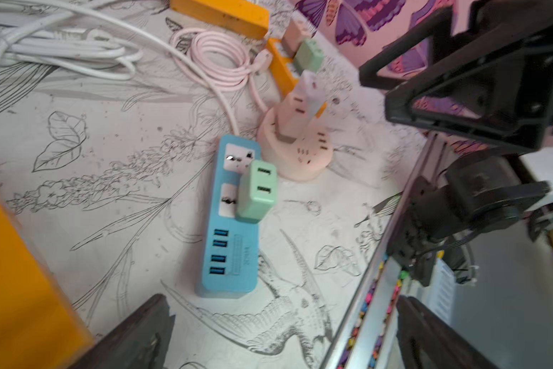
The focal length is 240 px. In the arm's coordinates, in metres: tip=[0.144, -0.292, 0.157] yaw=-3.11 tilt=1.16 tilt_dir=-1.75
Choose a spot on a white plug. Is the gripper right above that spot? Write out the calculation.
White plug: pixel (300, 105)
Where the gripper would land: (213, 338)
Gap right in the picture ≈ 0.048 m
Gap up in the picture ≈ 0.214 m
Picture right, in the arm's axes = (cos(yaw), sin(yaw)) = (cos(-3.11), sin(-3.11)) = (-1.000, -0.032)
Picture up, in the arm's axes = (-sin(yaw), cos(yaw)) = (0.032, -1.000)
Move = gap right · picture right + gap up · picture up = 0.048 · (-1.000, -0.032) + 0.214 · (0.032, -1.000) = (-0.041, -0.216) m
Goal = tip + move = (0.144, -0.292) + (-0.041, -0.216) = (0.103, -0.508) m
Distance to move = √((-0.041)² + (-0.216)²) = 0.220 m
Lined up (within 0.02 m)? 0.220 ≥ 0.02, so no
